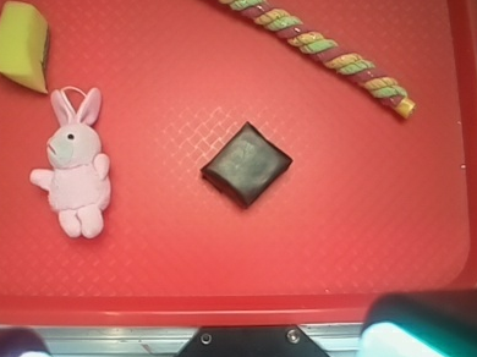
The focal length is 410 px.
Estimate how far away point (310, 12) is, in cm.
30.7
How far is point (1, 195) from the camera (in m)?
0.294
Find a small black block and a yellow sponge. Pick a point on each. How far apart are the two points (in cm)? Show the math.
Small black block: pixel (247, 163), depth: about 27.4 cm
Yellow sponge: pixel (17, 44), depth: about 27.2 cm
Difference in the image plane: about 17.9 cm
Depth difference = 27.4 - 27.2 = 0.2 cm
Straight-line distance = sqrt(difference in the image plane^2 + depth difference^2) = sqrt(17.9^2 + 0.2^2) = 17.9 cm
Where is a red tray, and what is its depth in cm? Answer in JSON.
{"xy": [212, 280], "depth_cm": 29.1}
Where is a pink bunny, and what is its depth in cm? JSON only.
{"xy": [72, 165], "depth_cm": 26.8}
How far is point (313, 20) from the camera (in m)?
0.306
